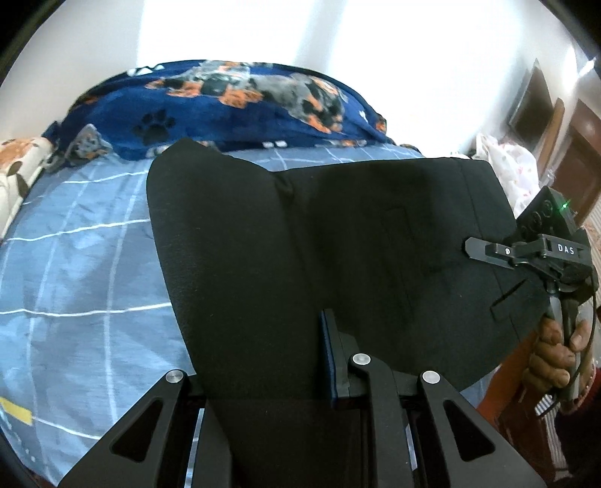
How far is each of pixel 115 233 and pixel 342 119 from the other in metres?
0.48

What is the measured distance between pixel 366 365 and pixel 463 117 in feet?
3.92

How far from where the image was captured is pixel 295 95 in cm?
37.8

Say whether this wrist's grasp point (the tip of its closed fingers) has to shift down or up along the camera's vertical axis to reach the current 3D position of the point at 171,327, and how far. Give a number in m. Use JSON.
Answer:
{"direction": "down", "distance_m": 0.031}

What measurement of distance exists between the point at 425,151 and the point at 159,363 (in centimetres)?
110.4

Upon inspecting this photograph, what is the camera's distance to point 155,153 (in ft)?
1.05

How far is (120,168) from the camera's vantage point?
0.29 metres

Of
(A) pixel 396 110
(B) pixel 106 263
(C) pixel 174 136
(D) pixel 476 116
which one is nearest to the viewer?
(B) pixel 106 263

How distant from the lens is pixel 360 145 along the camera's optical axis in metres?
0.54

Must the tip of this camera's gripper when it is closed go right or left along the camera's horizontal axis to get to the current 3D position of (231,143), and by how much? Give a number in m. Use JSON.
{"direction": "left", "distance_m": 0.126}

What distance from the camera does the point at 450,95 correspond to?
24.63 inches

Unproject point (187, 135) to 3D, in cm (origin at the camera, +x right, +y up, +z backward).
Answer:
(-19.6, 20.4, -32.5)

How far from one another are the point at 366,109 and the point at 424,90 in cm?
30.9

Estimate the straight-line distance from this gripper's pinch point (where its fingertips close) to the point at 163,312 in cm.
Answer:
13.9

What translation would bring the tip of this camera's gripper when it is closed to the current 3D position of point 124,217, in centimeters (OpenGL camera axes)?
(-23.2, 8.3, -10.5)

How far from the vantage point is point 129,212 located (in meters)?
0.24

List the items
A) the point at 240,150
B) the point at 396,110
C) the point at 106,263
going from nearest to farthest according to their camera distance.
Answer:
the point at 106,263 < the point at 240,150 < the point at 396,110

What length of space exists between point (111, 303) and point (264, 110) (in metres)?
0.39

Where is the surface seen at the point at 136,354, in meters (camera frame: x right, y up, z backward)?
(-0.143, -0.087, -0.149)

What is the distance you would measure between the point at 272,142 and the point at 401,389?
44.6 cm

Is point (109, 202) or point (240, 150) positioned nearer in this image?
point (109, 202)

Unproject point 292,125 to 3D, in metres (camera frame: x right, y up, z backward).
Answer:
(-0.018, 0.250, -0.402)

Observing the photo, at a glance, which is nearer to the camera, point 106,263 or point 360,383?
point 360,383

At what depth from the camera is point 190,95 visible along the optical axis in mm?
304

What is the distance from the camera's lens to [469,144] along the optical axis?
0.89m

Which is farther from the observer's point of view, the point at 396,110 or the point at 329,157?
the point at 396,110

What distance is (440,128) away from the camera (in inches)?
29.89
